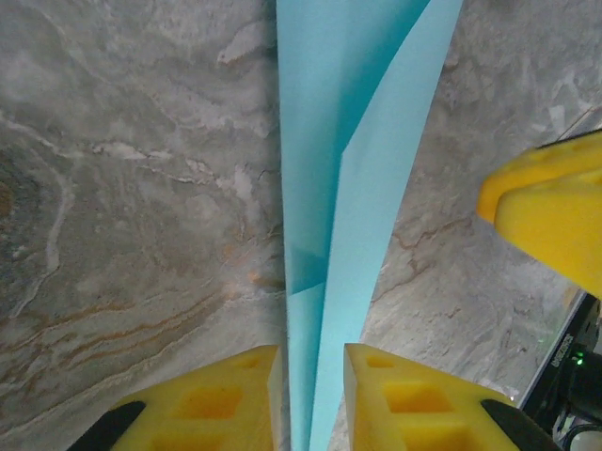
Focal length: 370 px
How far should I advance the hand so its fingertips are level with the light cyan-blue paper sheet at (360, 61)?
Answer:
6.6 centimetres along the approach axis.
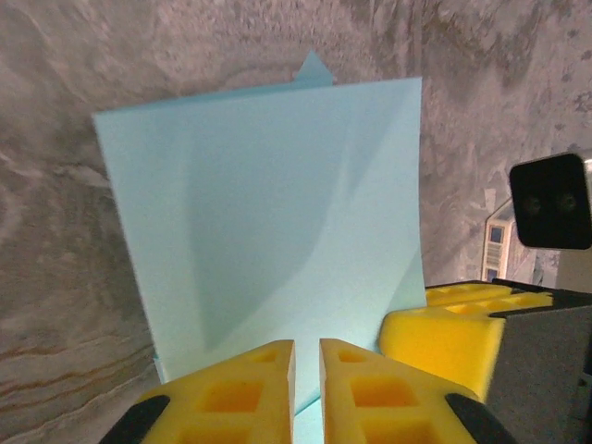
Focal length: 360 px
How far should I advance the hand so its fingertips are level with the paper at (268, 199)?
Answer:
2.7 centimetres along the approach axis.
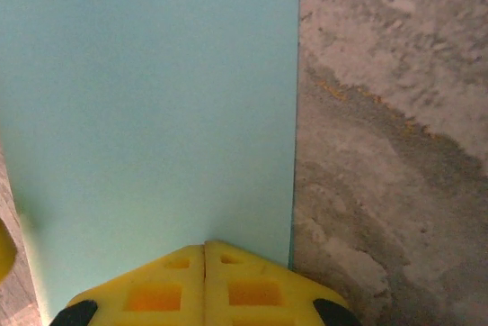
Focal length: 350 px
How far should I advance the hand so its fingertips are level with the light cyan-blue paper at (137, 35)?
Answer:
2.4 centimetres along the approach axis.
